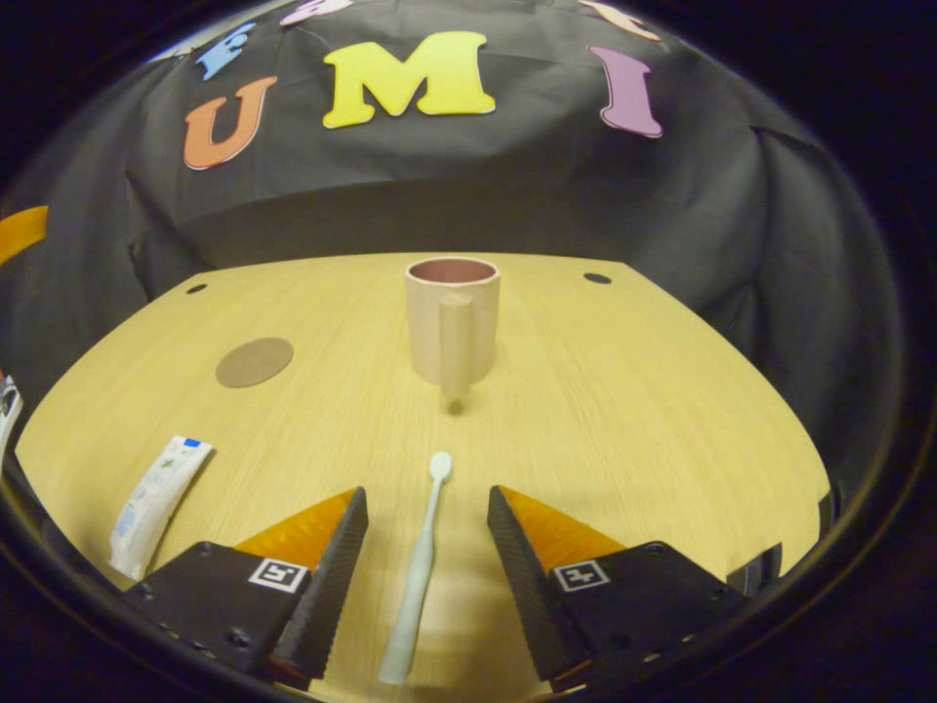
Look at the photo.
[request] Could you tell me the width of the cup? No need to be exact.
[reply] About 0.07 metres.
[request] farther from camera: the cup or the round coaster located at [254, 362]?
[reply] The round coaster is deeper.
